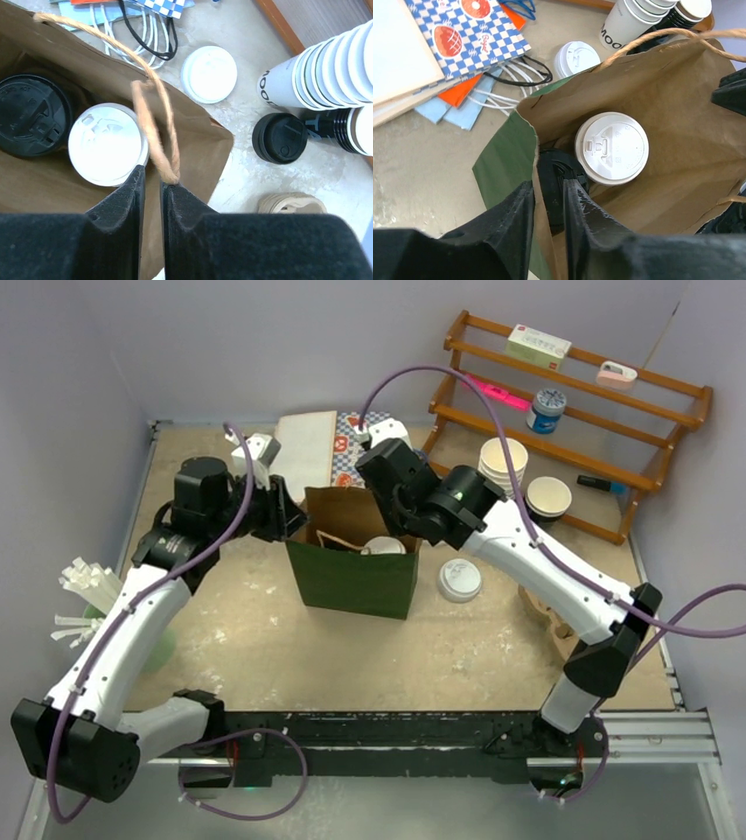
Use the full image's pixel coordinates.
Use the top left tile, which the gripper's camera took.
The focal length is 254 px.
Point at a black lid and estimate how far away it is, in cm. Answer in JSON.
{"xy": [280, 138], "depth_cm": 41.5}
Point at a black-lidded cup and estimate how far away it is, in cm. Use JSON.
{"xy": [27, 114], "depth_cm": 26.5}
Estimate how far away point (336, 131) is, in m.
0.366
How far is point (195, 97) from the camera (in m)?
0.407
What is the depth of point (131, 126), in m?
0.270
